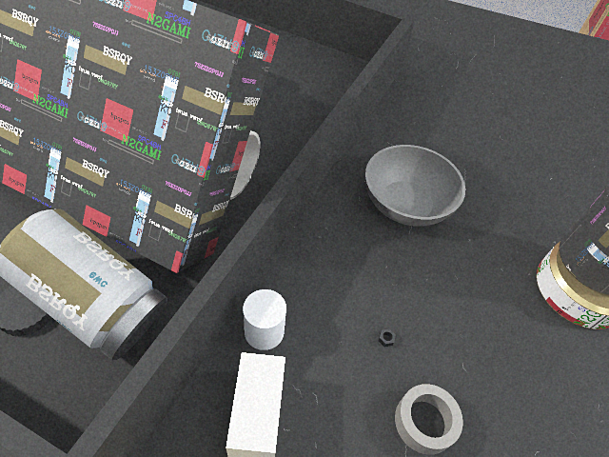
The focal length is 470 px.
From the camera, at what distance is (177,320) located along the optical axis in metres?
0.328

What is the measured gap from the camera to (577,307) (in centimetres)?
41.7

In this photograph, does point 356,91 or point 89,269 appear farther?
point 356,91

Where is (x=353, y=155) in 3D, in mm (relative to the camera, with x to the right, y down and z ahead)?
(57, -85, 548)

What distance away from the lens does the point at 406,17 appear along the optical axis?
23.55 inches

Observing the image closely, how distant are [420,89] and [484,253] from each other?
267mm

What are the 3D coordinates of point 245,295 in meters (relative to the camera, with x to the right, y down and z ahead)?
(-0.053, 0.060, 0.421)

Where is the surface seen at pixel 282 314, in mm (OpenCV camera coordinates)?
(-18, 68, 372)

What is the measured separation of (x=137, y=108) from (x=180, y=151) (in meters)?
0.050

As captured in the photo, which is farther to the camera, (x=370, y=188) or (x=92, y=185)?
(x=370, y=188)

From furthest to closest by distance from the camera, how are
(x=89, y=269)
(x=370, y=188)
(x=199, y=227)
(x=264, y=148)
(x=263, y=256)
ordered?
(x=264, y=148) → (x=370, y=188) → (x=263, y=256) → (x=199, y=227) → (x=89, y=269)

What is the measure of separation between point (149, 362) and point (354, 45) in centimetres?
51.3

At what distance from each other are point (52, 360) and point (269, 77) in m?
0.419

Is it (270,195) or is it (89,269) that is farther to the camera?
(270,195)

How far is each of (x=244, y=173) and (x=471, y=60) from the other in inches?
15.90

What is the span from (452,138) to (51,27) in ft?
1.435

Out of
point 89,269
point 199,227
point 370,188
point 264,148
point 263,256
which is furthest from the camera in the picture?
point 264,148

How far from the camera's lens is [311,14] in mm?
649

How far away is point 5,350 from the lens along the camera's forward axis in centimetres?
37.8

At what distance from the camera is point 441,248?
1.565ft

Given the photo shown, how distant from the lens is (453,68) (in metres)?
0.671

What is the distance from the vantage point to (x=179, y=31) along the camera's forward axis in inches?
13.55

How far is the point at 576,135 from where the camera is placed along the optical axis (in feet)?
1.972
